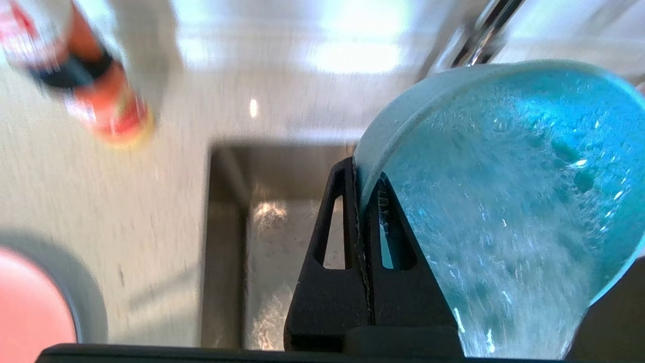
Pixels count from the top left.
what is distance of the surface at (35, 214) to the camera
Roughly 29 cm.
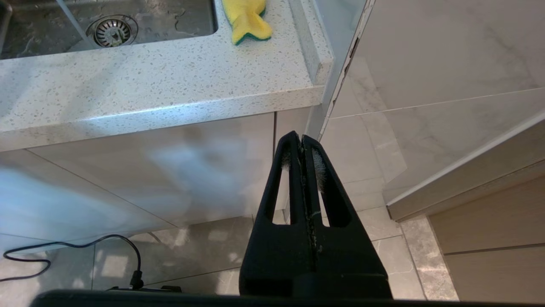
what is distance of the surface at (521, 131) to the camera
Roughly 57 cm.
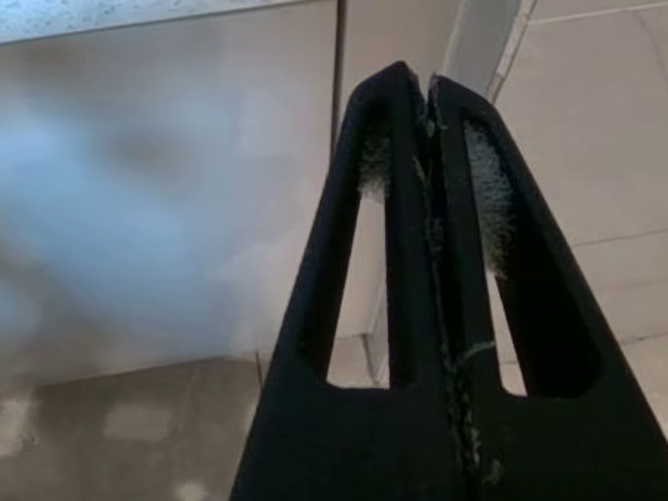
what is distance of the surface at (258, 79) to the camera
Roughly 46 cm.
